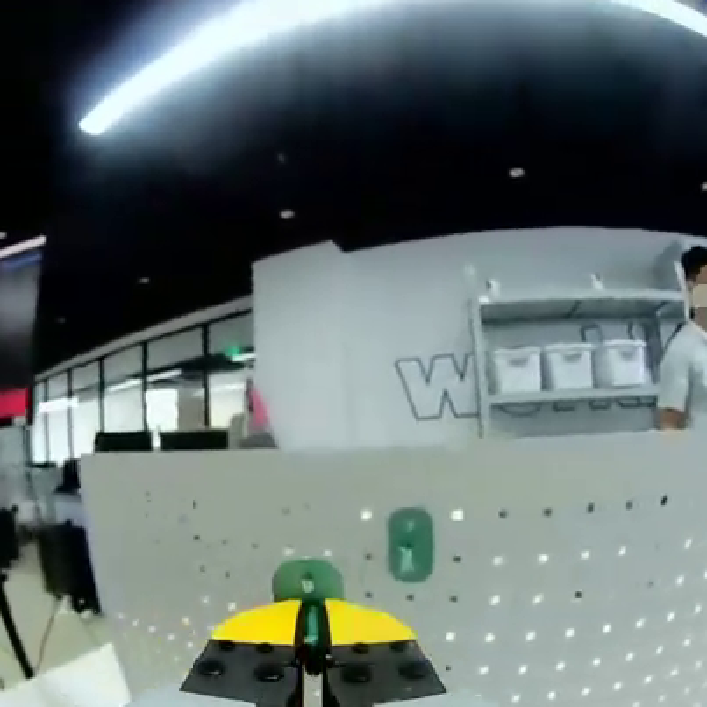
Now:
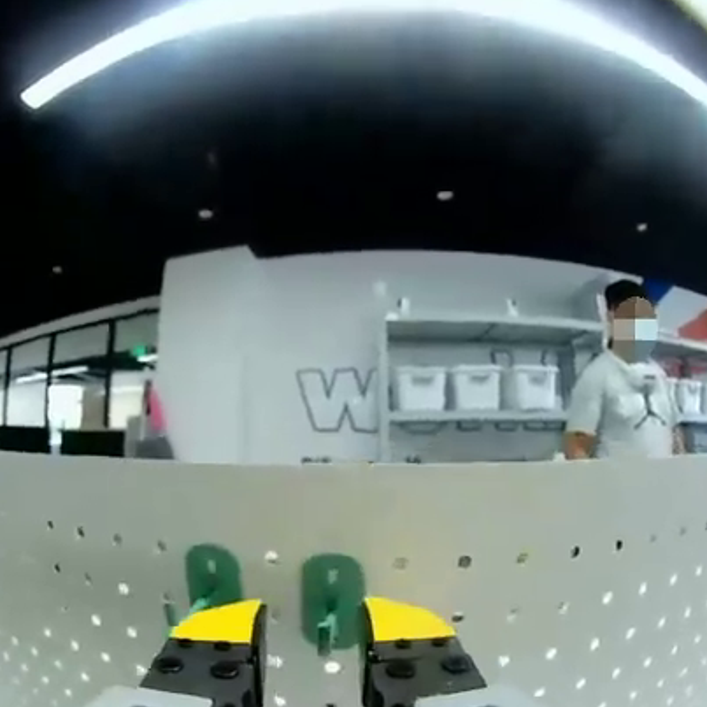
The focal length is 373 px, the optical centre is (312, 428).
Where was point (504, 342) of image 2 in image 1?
[592, 318]
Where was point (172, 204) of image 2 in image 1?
[253, 208]
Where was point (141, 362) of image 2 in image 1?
[236, 362]
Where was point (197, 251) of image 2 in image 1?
[283, 251]
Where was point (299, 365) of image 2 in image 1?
[397, 355]
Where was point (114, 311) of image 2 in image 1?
[206, 315]
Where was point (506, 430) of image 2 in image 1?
[600, 408]
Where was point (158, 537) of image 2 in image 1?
[366, 505]
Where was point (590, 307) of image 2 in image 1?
[670, 276]
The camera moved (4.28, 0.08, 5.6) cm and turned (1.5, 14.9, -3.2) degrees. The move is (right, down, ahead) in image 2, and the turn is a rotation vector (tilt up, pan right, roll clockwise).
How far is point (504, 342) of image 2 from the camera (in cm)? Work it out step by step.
Same point in image 1: (592, 318)
Lens distortion: too large to triangulate
Depth ≈ 235.9 cm
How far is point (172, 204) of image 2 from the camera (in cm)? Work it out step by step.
Same point in image 1: (253, 208)
Lens distortion: too large to triangulate
Depth ≈ 212.5 cm
